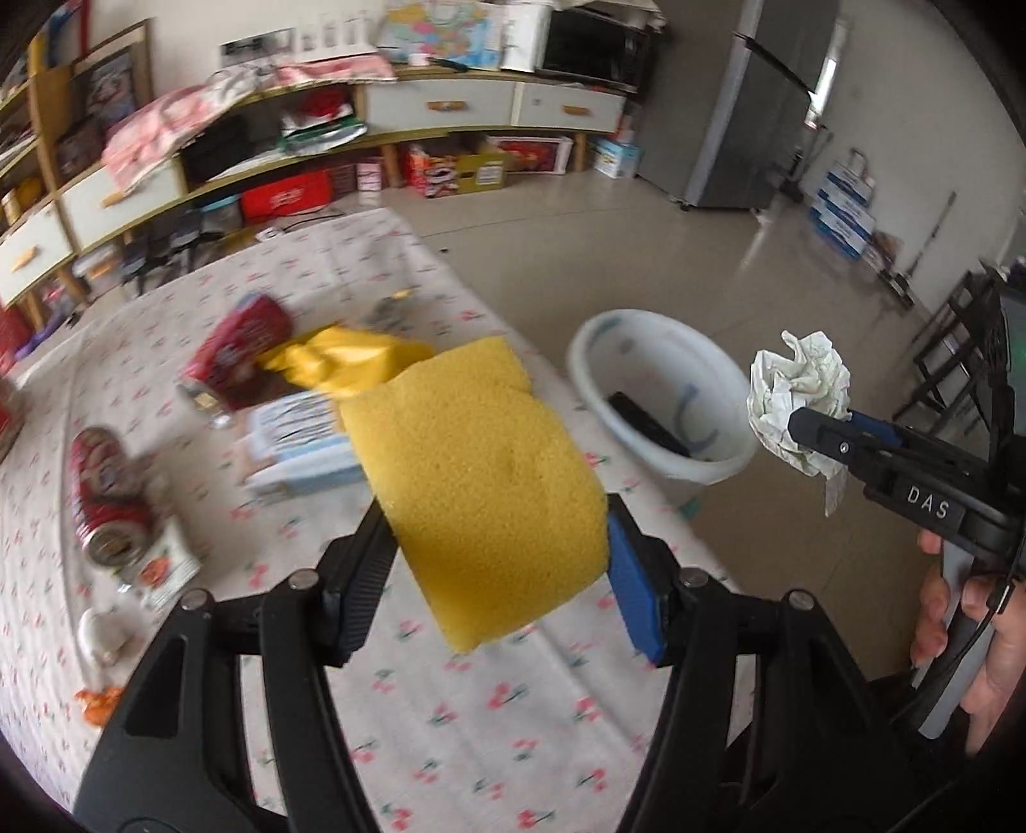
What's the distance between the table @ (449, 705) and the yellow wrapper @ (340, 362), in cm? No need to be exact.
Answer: about 19 centimeters
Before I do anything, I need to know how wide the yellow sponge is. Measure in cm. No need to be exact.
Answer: about 6 centimeters
